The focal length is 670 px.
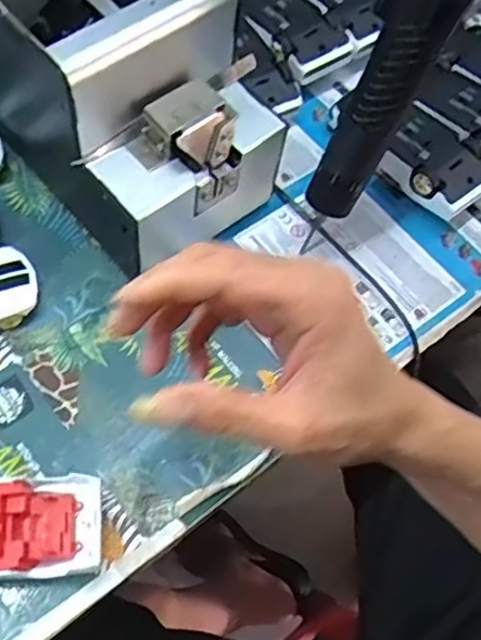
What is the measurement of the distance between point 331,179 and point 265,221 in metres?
0.08

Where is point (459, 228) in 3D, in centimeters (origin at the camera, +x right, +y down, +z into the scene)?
(16.4, -6.8, 52.1)

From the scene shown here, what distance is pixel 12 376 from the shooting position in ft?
1.39

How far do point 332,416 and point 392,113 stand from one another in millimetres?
219

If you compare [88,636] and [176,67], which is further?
[88,636]

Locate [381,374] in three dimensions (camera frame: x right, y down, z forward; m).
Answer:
(0.059, 0.024, 0.284)

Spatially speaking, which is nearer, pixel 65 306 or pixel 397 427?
pixel 397 427

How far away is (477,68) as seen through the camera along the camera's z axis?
56.4 centimetres

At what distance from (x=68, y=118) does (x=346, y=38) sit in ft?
0.90

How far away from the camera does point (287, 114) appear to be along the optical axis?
0.55 m

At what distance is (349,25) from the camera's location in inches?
22.17

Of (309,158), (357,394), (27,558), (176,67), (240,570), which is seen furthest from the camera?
(240,570)

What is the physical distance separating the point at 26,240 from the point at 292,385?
0.923ft

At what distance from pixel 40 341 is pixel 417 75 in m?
0.28

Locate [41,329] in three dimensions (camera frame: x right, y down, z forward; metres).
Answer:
(-0.135, 0.007, 0.443)

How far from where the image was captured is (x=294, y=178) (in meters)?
0.53

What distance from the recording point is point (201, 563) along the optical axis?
3.264 ft

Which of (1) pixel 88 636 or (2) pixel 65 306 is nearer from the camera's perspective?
(2) pixel 65 306

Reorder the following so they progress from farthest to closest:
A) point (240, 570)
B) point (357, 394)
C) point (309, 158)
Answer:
1. point (240, 570)
2. point (309, 158)
3. point (357, 394)

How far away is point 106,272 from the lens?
46.9 cm

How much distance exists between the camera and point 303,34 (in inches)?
21.77

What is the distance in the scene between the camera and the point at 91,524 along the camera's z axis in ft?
1.18

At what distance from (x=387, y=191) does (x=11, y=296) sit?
29.2 cm
